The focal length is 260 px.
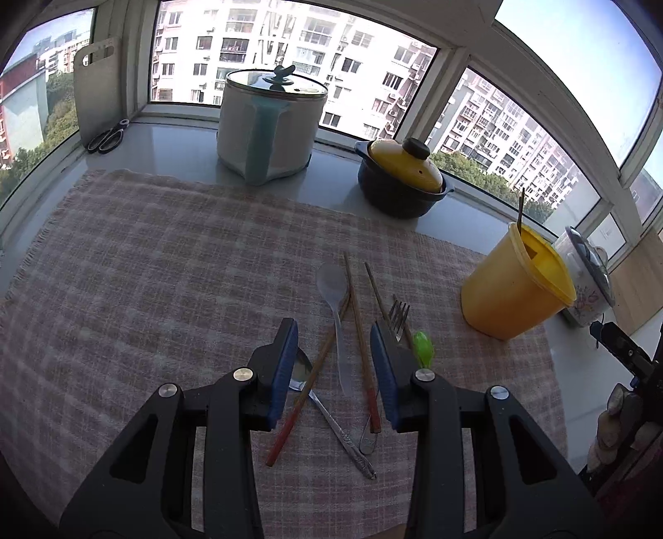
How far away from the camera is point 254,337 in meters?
0.234

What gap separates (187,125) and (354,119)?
1.244 feet

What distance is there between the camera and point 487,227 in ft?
1.834

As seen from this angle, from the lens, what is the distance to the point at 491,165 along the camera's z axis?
57.4 cm

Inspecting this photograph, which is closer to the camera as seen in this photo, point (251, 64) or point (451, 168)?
point (251, 64)

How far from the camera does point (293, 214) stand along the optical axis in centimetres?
35.5

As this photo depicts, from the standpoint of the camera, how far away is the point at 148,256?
24.2 centimetres

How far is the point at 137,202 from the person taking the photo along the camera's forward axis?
0.919ft

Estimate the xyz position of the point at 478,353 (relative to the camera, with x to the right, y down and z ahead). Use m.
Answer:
(0.207, 0.130, 0.302)

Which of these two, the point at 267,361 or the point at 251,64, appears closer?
the point at 267,361

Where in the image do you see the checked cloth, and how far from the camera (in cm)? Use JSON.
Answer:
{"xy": [165, 290], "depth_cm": 22.8}

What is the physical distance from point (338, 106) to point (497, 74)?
1.221 feet

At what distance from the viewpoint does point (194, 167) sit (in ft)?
1.187

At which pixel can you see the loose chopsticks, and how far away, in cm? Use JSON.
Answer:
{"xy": [359, 327], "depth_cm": 27.4}

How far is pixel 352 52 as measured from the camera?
0.390m

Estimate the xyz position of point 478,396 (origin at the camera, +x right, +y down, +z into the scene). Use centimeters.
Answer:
(4.7, 4.4, 6.4)

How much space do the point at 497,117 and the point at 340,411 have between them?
68.9 centimetres

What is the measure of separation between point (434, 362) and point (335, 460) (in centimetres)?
16.4

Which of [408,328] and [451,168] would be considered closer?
[408,328]
